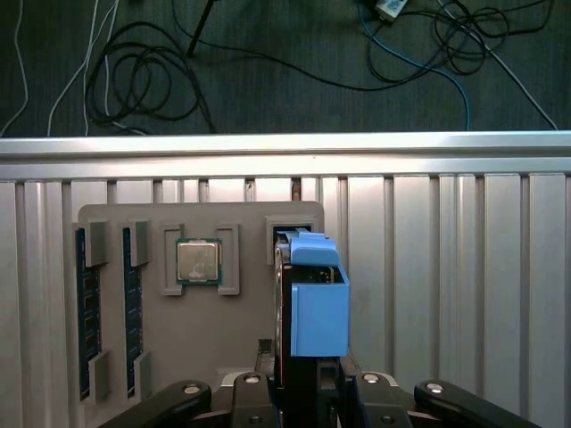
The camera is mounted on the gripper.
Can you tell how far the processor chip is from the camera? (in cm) About 28.6 cm.
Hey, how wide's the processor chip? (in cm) About 3.5 cm.
